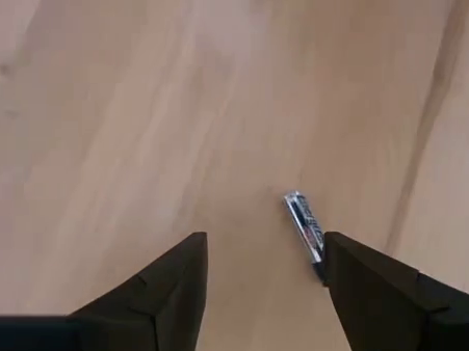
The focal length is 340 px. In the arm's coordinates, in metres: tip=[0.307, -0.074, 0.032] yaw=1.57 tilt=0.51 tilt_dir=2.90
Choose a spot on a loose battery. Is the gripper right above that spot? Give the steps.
Loose battery: at (306, 226)
Spot straight below the gripper: (246, 247)
Offset right in the image ≈ 0.026 m
Offset up in the image ≈ 0.009 m
Image right, in the arm's axes = (cos(yaw), sin(yaw)) = (cos(1.57), sin(1.57)) = (0.001, 1.000)
Image up, in the arm's axes = (-sin(yaw), cos(yaw)) = (-1.000, 0.001)
Move = offset right * image right + offset up * image up = 0.026 * (0.001, 1.000) + 0.009 * (-1.000, 0.001) = (-0.009, 0.026) m
Goal = tip + move = (0.307, -0.074) + (-0.009, 0.026) = (0.298, -0.048) m
Length of the move = sqrt((-0.009)^2 + 0.026^2) = 0.028 m
Lined up (within 0.02 m)? 0.028 >= 0.02, so no
